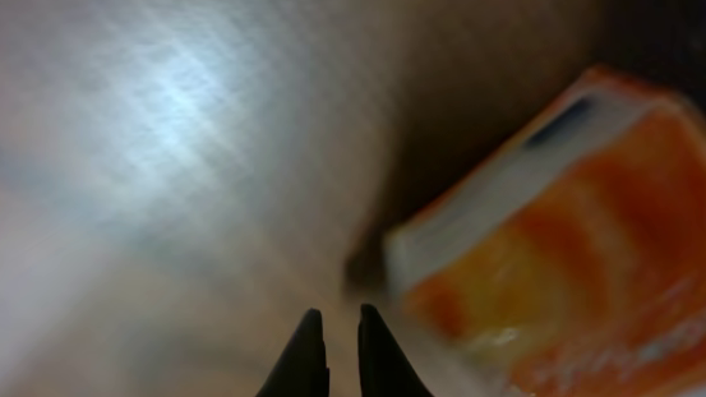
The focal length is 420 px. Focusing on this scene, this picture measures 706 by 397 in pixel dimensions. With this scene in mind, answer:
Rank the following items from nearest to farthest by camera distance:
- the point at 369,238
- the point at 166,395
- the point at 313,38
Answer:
the point at 313,38, the point at 369,238, the point at 166,395

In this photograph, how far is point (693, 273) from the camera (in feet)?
0.263

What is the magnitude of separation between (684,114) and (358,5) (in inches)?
2.49

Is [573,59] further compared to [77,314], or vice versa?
[77,314]

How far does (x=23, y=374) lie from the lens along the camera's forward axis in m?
0.127

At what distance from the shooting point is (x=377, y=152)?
88mm

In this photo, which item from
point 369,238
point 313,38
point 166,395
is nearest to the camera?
point 313,38

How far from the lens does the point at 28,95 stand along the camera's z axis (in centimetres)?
8.4

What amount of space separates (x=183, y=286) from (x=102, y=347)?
39 millimetres

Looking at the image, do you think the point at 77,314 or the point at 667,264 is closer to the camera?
the point at 667,264

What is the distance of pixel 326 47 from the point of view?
0.078 meters

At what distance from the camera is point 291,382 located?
63 mm

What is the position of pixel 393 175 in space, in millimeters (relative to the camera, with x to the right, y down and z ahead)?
(9, -5, 90)

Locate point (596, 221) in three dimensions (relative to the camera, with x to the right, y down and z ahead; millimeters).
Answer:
(47, 4, 83)

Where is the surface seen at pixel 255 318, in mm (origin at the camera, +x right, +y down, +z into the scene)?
(-26, 33, 112)

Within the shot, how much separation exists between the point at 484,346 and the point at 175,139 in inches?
3.13

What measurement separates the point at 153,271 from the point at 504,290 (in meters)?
0.085

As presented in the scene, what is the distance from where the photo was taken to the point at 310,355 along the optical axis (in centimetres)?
7.2

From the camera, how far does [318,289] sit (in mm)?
106

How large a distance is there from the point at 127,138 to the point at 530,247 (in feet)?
0.291

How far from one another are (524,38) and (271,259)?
7.3 centimetres

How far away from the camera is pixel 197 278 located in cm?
10.6

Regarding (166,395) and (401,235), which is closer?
(401,235)
